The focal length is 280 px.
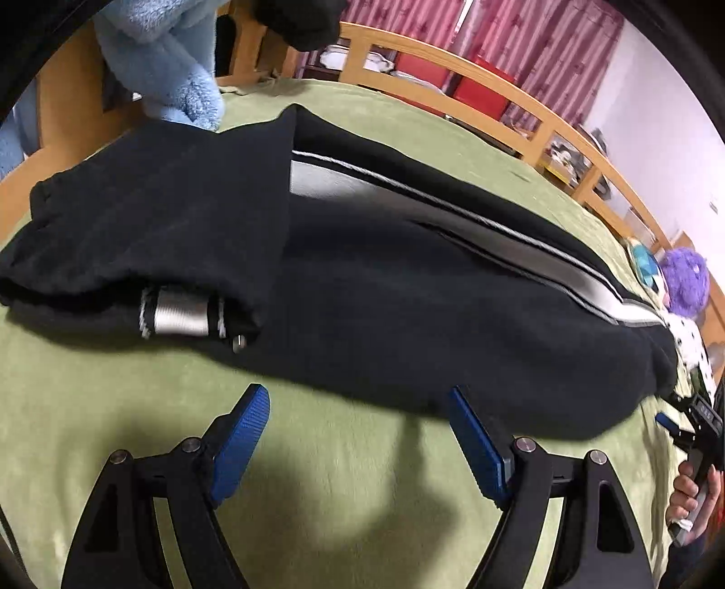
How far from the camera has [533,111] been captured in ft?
1.930

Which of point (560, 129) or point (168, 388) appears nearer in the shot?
point (168, 388)

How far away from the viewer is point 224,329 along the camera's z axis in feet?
0.382

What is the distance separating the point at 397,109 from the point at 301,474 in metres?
0.808

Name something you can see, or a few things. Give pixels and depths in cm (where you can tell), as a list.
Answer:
- green bed cover (136, 435): 8.7 cm
- wooden rail (499, 91)
- purple plush toy (684, 281)
- light-blue fleece (168, 59)

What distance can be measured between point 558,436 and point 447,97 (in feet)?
3.029

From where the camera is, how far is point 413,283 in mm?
171

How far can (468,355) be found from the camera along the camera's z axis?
15.4 cm

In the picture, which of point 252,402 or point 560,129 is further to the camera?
point 560,129

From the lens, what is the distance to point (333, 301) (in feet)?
0.490

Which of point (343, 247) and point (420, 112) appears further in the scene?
point (420, 112)

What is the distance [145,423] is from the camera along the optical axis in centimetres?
9.2

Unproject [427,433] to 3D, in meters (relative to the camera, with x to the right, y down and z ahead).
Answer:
(0.036, 0.061, 0.133)

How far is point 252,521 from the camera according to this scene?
0.085m

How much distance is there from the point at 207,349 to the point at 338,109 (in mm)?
594

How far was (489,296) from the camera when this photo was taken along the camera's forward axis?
0.180 metres

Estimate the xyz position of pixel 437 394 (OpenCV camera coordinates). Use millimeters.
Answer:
(41, 42, 139)

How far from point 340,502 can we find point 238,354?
8.4 cm
